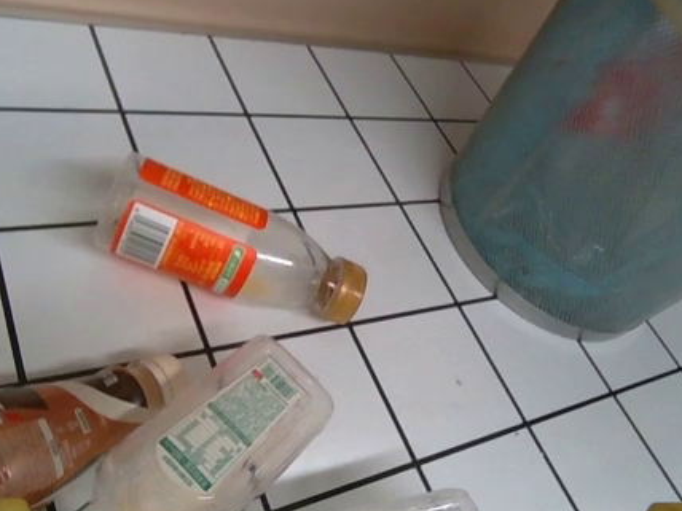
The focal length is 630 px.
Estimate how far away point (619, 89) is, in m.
0.365
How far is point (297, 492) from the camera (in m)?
0.341
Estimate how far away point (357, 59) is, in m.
0.618
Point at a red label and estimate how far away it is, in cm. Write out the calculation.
Position in the image: (160, 175)
Edge pixels: (143, 168), (266, 220)
Size in pixels = sqrt((266 - 143)^2 + (220 - 168)^2) = 134 px
Real size: about 7.3 cm
Depth = focal length * real size / size in pixels = 630 * 7.3 / 134 = 34.3 cm
